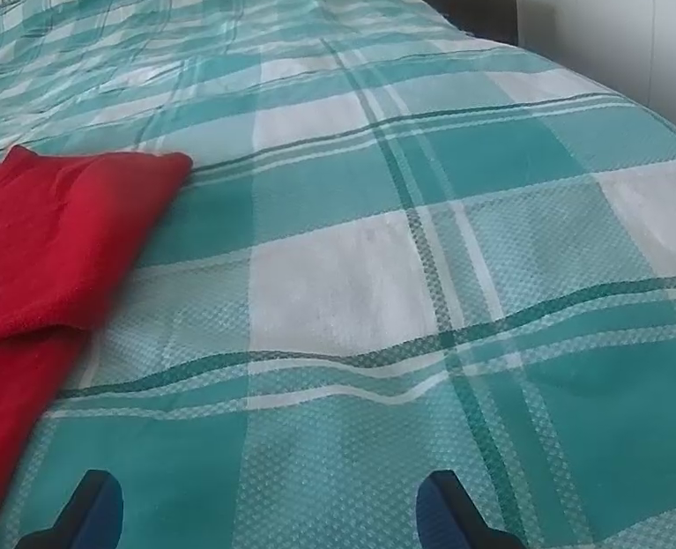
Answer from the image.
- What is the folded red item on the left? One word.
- Cloth
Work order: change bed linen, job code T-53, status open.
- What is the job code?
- Job code T-53
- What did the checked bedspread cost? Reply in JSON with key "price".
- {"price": "can't tell from the photo"}
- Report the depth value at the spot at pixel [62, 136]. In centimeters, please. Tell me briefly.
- Close to 46.4 centimeters.
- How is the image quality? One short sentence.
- The image is somewhat soft, with muted indoor light.
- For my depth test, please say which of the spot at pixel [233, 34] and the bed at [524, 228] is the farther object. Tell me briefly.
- That's the spot at pixel [233, 34].
